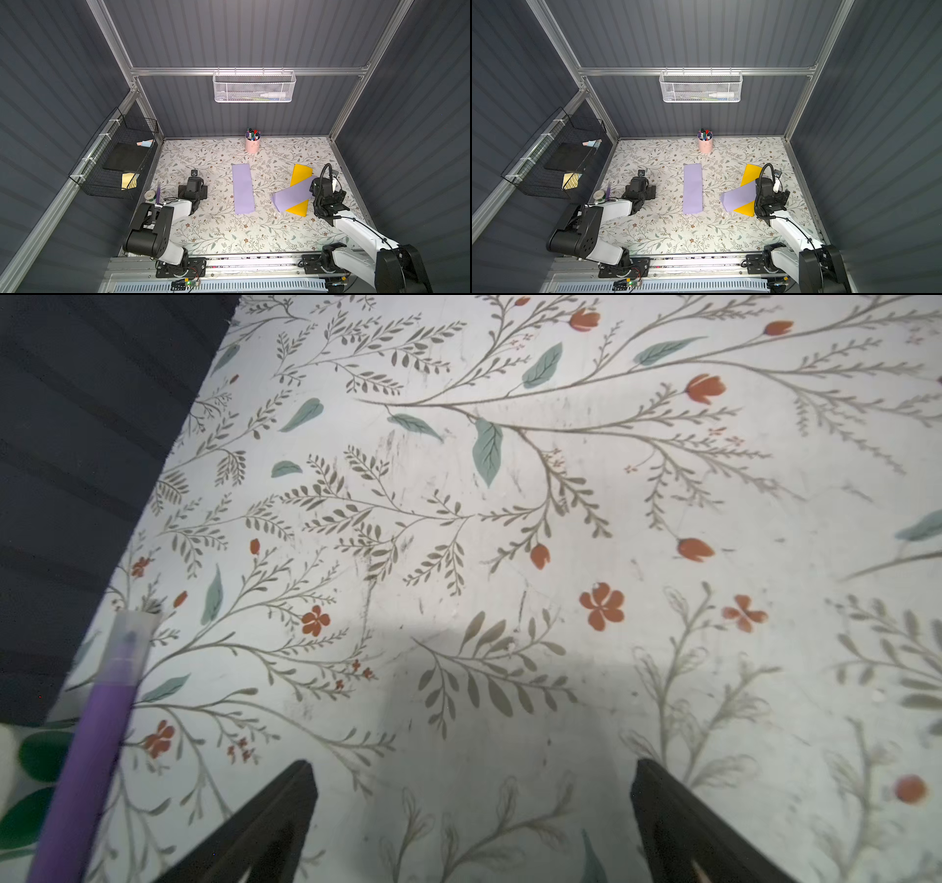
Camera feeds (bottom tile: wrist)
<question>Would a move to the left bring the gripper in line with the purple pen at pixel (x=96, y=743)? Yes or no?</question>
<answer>yes</answer>
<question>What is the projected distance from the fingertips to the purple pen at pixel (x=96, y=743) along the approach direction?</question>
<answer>47 mm</answer>
